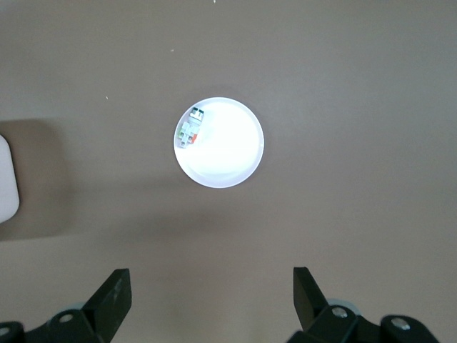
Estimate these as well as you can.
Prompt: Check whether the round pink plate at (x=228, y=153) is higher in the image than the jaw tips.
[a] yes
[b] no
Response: a

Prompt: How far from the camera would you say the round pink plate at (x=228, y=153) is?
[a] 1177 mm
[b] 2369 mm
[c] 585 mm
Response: c

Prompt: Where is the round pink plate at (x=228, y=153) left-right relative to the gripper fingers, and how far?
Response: Right: 12 mm

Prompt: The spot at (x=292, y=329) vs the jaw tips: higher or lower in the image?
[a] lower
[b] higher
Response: a

